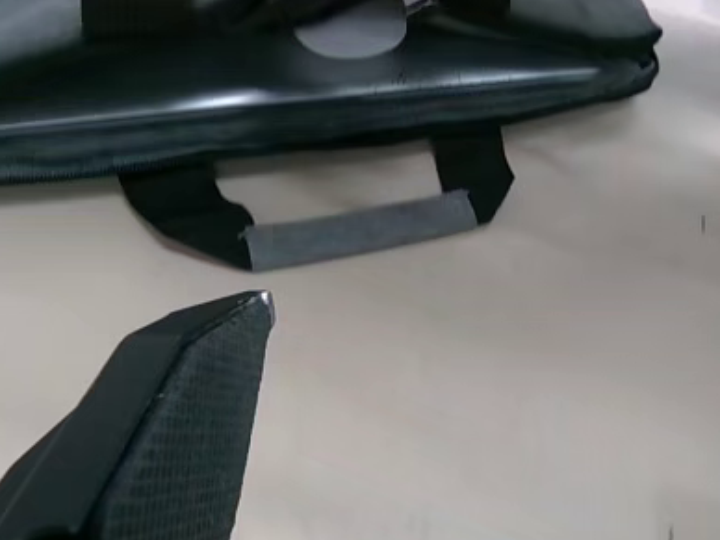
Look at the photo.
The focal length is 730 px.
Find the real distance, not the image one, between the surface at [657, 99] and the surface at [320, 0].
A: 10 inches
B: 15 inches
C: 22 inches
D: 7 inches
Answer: D
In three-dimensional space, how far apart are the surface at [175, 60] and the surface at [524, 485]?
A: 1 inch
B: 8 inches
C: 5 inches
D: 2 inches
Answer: B
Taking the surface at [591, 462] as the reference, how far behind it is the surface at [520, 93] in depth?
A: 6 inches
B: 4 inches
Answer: B
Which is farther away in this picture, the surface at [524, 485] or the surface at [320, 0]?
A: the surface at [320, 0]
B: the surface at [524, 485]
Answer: A
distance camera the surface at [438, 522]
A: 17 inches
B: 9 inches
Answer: B
